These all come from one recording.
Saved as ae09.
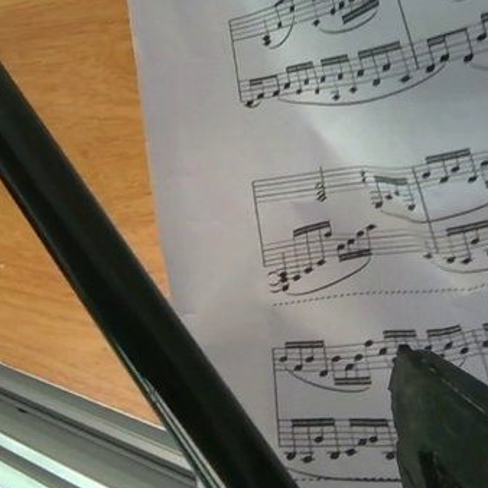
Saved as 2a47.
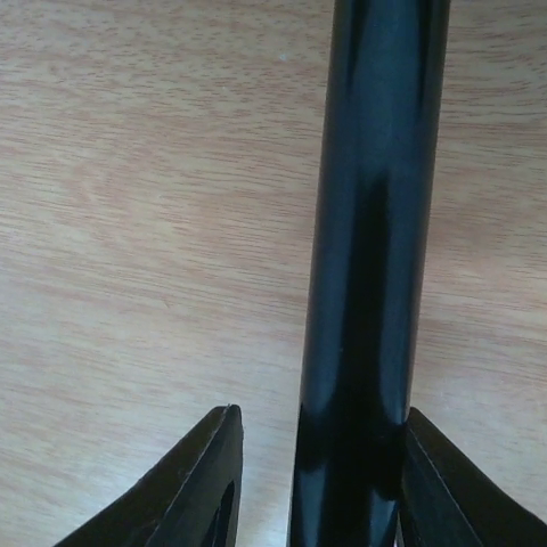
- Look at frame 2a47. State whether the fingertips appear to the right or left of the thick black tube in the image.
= left
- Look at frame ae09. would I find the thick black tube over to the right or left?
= left
